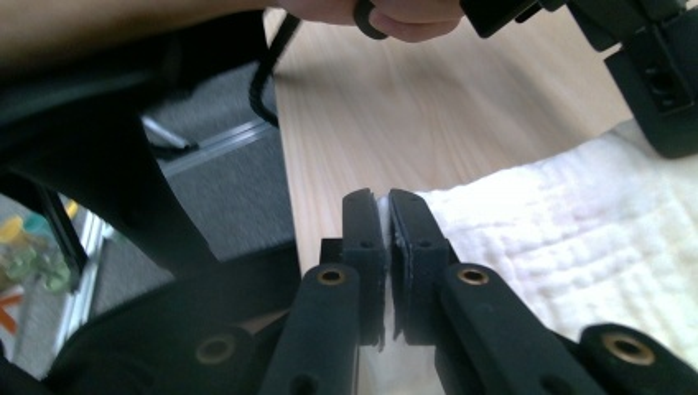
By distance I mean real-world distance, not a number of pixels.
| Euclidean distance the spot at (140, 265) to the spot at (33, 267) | 0.343 m |
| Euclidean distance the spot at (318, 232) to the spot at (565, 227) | 0.104 m |
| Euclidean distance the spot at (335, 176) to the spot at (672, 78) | 0.138 m |
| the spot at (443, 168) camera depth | 0.175 m |
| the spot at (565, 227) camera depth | 0.118 m |
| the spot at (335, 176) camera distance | 0.192 m |
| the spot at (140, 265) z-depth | 1.063 m |
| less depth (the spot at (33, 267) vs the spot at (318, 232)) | the spot at (318, 232) |
